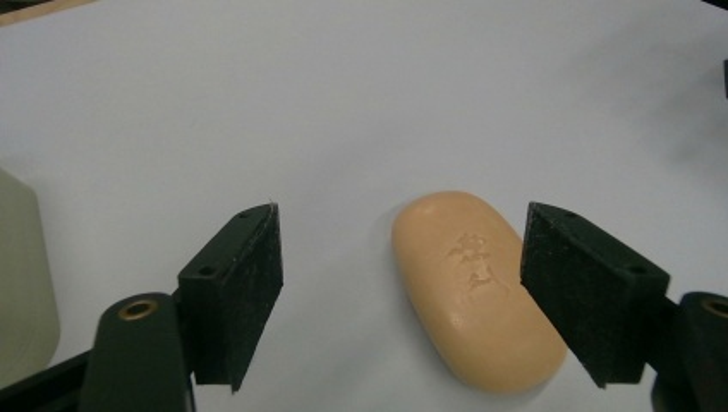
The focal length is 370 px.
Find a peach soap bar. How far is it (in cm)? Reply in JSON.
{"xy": [473, 297], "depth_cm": 14.7}
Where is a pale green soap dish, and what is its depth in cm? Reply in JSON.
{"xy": [21, 284], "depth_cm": 15.7}
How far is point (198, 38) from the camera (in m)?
0.288
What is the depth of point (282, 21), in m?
0.301
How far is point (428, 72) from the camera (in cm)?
26.3
